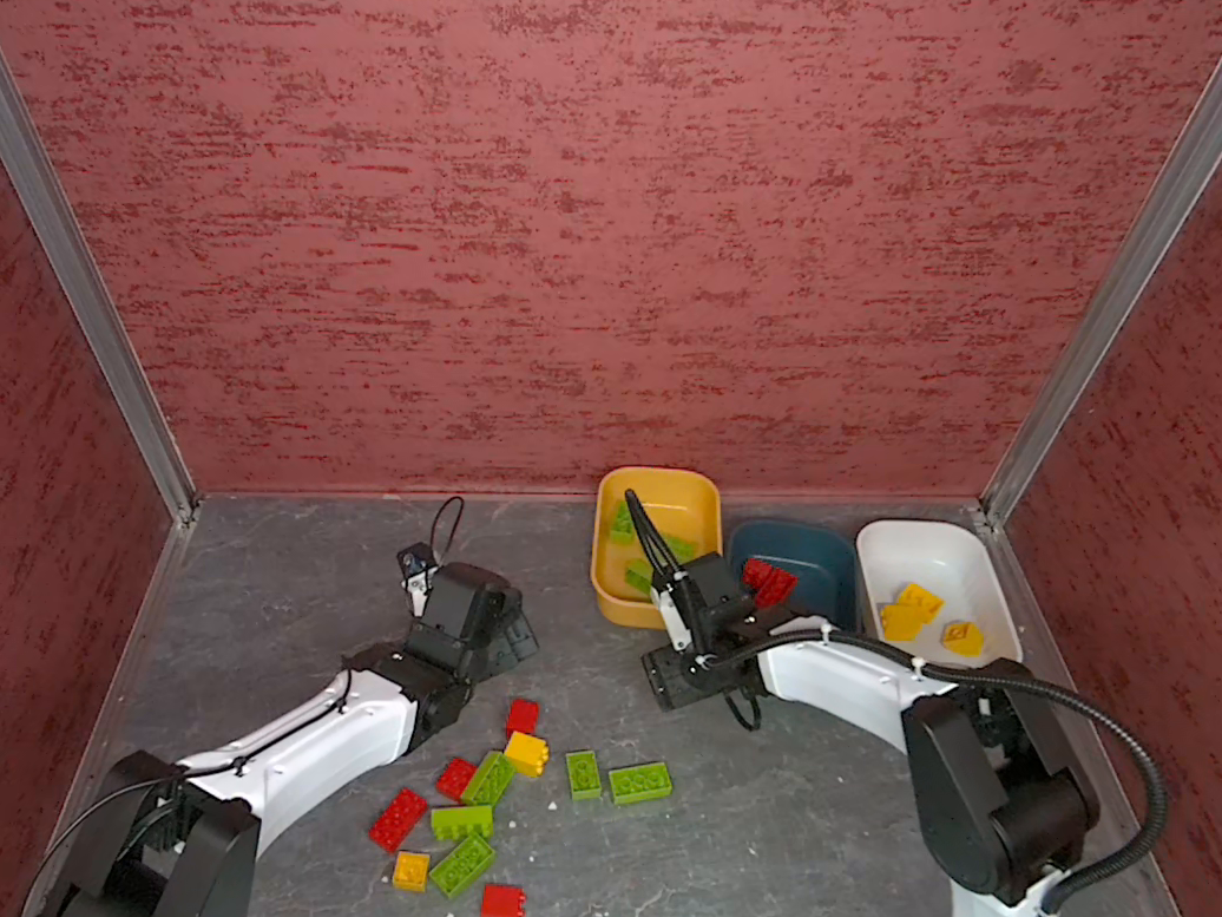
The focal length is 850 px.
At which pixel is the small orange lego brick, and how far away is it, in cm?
(411, 872), 88.3 cm
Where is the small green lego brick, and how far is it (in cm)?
(584, 772), 94.7 cm
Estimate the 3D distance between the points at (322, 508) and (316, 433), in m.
0.109
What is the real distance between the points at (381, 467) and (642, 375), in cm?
40.0
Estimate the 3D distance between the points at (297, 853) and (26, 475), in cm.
49.4
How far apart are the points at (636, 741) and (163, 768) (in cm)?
60.8
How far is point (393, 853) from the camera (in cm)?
89.5
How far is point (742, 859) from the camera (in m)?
0.904
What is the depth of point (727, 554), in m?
1.090
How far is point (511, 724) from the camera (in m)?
1.004
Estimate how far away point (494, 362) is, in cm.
108.7
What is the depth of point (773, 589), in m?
1.106
